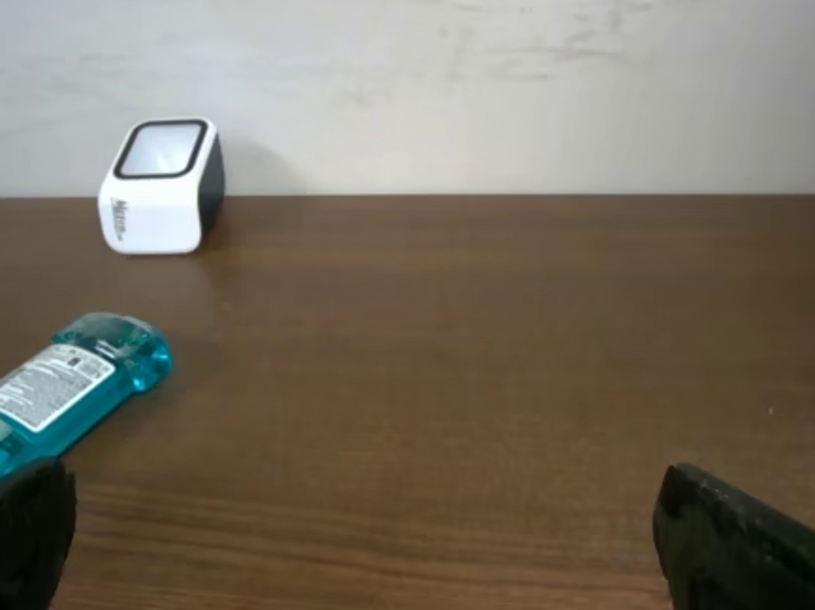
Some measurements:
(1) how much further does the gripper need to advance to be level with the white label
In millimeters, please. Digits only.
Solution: 205
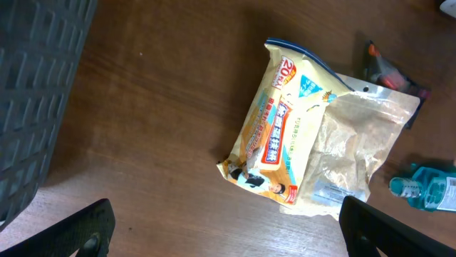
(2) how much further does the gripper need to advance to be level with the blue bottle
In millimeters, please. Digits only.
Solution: 217
